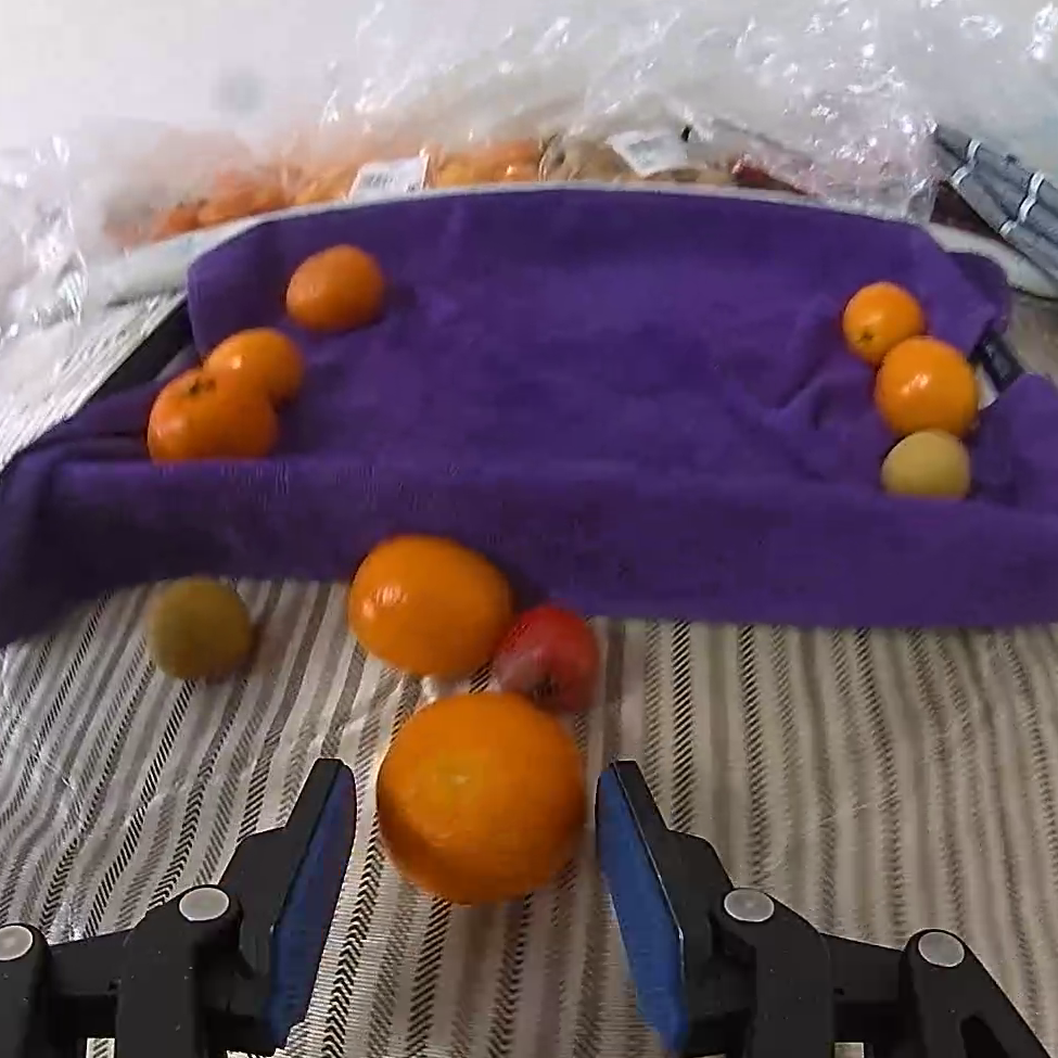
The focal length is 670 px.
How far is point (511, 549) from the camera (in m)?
0.153
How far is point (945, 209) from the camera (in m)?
0.257
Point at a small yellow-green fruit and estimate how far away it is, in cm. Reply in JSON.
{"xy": [200, 629], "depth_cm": 15.6}
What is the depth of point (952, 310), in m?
0.181
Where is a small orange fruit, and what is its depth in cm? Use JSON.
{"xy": [483, 777], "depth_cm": 11.0}
